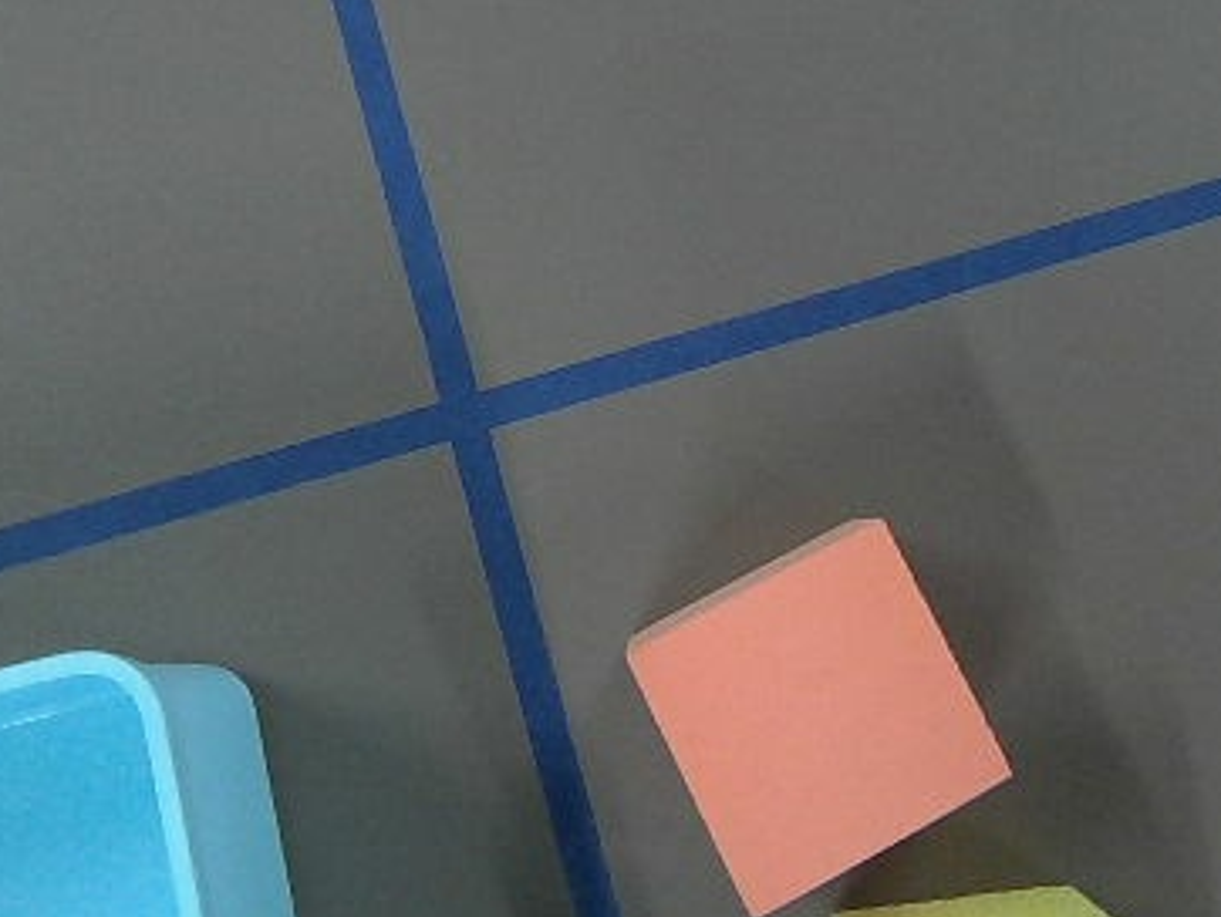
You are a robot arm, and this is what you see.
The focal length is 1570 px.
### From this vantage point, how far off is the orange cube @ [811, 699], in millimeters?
331

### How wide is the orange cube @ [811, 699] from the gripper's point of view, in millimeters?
61

